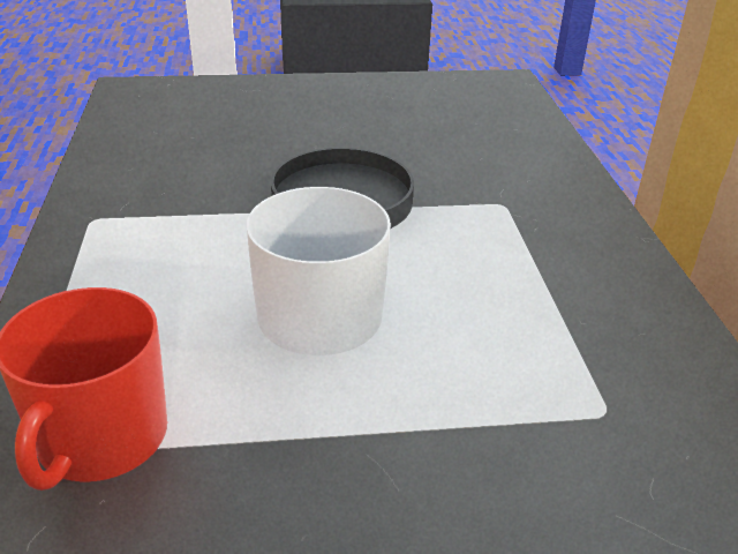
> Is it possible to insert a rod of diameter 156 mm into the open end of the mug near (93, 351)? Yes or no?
No
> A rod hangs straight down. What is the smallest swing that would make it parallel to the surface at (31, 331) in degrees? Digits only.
2
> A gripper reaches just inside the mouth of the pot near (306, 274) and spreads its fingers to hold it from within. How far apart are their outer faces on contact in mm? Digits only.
97
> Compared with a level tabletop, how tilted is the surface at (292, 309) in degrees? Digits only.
88
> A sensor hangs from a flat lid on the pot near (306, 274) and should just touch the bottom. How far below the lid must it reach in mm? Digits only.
78
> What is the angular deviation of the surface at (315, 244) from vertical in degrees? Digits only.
2
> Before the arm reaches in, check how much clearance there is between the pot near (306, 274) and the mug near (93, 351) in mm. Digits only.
85
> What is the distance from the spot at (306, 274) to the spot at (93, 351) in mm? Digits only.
146
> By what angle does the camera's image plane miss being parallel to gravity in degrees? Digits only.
36
